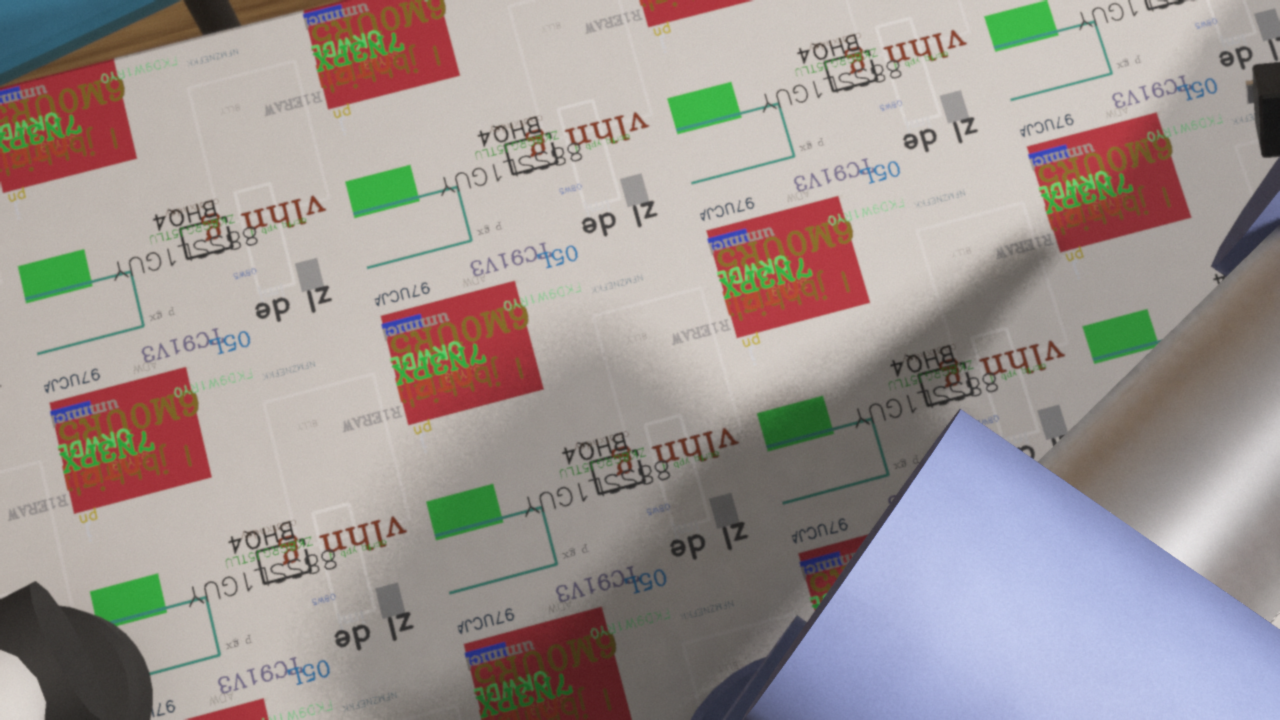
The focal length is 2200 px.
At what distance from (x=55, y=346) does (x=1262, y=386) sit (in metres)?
0.624

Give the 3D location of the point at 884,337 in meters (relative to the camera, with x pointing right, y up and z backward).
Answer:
(0.115, 0.011, -1.037)

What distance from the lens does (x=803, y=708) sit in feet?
1.695

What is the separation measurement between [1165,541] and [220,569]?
1.882 ft

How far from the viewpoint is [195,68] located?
106.2 cm

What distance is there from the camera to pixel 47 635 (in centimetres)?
86.9

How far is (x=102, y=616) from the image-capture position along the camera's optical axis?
1.010m

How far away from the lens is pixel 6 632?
867 mm

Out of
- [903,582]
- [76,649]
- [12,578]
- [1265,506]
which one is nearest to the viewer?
[903,582]

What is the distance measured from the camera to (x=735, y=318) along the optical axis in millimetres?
1038

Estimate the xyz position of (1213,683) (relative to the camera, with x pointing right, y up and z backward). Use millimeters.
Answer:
(131, -74, -503)

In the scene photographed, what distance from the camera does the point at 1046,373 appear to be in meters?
1.033

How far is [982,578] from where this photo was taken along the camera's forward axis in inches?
19.82

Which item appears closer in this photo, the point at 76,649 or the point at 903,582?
the point at 903,582

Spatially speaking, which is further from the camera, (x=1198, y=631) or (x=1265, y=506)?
(x=1265, y=506)

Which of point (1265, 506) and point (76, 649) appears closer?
point (1265, 506)

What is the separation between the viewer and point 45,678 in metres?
0.862

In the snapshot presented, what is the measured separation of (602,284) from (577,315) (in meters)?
0.019

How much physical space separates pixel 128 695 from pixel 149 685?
0.026 m

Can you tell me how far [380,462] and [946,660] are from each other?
55.8 centimetres

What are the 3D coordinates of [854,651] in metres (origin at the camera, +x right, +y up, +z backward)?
(0.049, -0.067, -0.505)

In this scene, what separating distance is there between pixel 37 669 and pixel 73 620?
0.115 metres

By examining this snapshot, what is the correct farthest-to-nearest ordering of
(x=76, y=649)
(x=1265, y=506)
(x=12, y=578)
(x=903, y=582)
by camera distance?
(x=12, y=578) > (x=76, y=649) > (x=1265, y=506) > (x=903, y=582)
